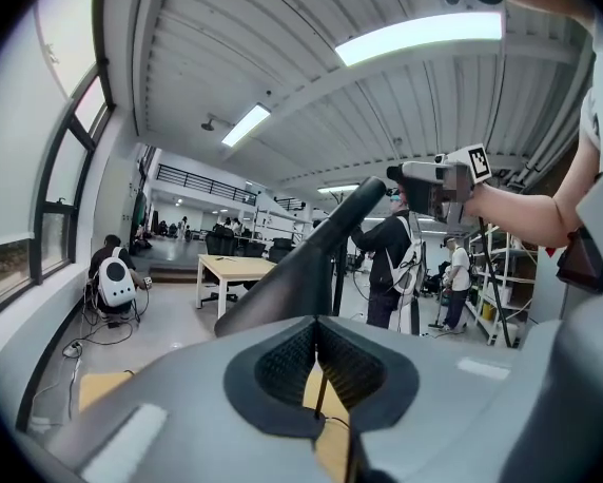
1. How far is the surface at (237, 150) from where the picture was taken? [centimeters] Say it as you would aloud.
three hundred eight centimetres
2. Please tell me the depth of the surface at (386, 123) as seen from the camera. [centimeters] Say it as you would aloud.
one hundred seventy centimetres
3. Q: distance between the surface at (386, 123) and the surface at (196, 168)? [centimeters] Say it as you would aloud.
five hundred thirty-seven centimetres
